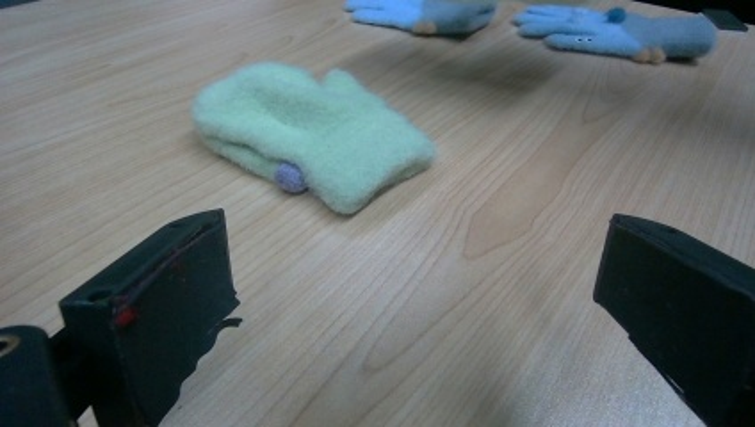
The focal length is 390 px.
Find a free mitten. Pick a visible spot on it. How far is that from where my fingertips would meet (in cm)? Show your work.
Where the fingertips would meet: at (412, 235), depth ≈ 11.2 cm
Free mitten: at (312, 141), depth ≈ 17.3 cm
Ahead = object depth − fingertip depth = 17.3 − 11.2 = 6.1 cm
Right of the fingertips ≈ -3.9 cm
Down from the fingertips ≈ -3.9 cm
Straight-line distance = √(ahead² + right² + down²) = √(6.1² + (-3.9)² + (-3.9)²) = 8.2 cm
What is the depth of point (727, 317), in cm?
6.1
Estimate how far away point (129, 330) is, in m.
0.060
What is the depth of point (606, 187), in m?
0.183
